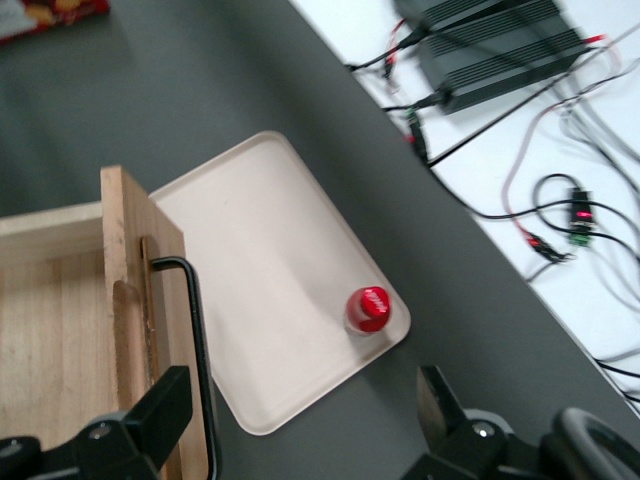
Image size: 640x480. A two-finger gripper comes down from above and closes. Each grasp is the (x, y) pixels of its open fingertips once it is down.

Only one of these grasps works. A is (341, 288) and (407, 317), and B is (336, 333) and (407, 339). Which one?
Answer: A

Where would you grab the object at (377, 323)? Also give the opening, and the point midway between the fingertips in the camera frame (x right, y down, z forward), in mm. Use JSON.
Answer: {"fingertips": [[350, 287], [386, 329]], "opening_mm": 55, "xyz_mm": [45, 69, 396]}

